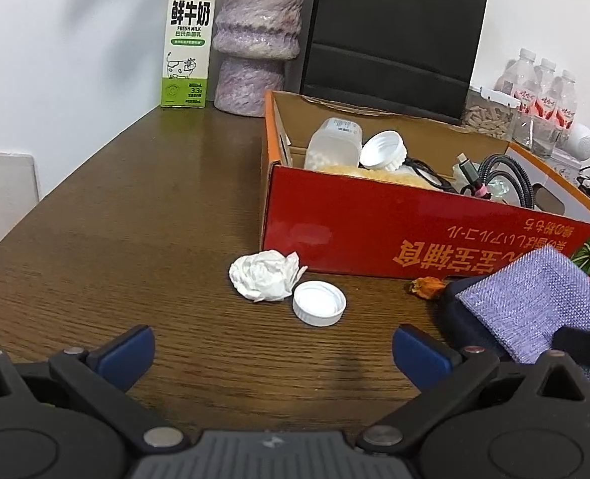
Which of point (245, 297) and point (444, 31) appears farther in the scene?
point (444, 31)

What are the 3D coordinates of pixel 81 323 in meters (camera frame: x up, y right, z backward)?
(-0.046, -0.115, -0.175)

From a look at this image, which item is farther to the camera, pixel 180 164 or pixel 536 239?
pixel 180 164

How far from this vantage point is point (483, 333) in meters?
0.18

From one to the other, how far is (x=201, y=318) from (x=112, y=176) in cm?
20.3

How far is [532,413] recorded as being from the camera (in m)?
0.06

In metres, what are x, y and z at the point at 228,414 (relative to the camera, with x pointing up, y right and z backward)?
(-0.077, -0.029, -0.151)

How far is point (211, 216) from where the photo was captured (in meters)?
0.29

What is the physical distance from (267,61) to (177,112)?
0.509ft

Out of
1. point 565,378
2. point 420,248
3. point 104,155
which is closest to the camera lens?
point 565,378

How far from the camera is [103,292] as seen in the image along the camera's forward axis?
198 millimetres

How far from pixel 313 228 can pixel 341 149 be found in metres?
0.10

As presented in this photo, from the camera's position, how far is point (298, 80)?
0.60m

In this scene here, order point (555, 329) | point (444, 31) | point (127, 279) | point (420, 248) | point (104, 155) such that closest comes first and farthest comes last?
1. point (555, 329)
2. point (127, 279)
3. point (420, 248)
4. point (104, 155)
5. point (444, 31)

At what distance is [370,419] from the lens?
159 mm

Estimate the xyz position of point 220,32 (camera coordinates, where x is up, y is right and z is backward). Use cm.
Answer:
(30.8, -10.7, -48.8)

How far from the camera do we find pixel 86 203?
27.5cm

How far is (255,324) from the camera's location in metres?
0.20

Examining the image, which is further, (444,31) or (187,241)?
(444,31)

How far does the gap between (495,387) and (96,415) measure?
0.10 meters

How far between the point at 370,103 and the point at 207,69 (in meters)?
0.26

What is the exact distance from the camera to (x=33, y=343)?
15.5 centimetres

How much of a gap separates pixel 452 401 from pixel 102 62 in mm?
759
